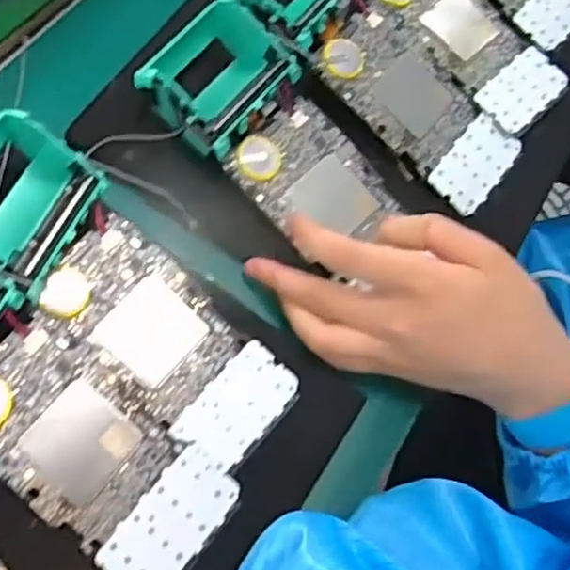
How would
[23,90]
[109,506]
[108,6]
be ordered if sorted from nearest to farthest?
1. [109,506]
2. [23,90]
3. [108,6]

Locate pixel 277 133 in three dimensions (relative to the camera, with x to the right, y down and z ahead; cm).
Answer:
(-0.6, -8.4, 39.0)

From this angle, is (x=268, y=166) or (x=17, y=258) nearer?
(x=17, y=258)

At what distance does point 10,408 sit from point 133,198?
0.130 metres

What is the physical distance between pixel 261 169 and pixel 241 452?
15.0cm

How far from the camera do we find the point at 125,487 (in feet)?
1.001

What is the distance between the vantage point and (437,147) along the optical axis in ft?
1.386

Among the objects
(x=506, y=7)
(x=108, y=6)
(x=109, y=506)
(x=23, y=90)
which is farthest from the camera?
(x=506, y=7)

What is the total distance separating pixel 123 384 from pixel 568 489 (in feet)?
0.720

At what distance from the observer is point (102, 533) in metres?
0.297

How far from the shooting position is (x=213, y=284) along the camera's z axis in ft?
1.200

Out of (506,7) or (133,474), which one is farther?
(506,7)

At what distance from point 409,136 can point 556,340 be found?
140 mm

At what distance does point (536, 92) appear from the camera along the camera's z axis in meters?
0.456

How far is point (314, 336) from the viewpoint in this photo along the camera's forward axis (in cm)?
35.1

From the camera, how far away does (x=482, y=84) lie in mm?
446

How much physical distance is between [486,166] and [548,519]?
201 mm

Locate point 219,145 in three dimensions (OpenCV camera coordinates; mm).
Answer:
(-35, -73, 361)

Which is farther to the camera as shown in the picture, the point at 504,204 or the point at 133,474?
the point at 504,204

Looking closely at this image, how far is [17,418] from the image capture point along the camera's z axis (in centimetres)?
29.6

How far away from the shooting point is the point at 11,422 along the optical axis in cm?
29.5

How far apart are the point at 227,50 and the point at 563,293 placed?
0.323 m

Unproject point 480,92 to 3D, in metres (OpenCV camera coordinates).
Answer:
(0.116, -0.117, 0.443)
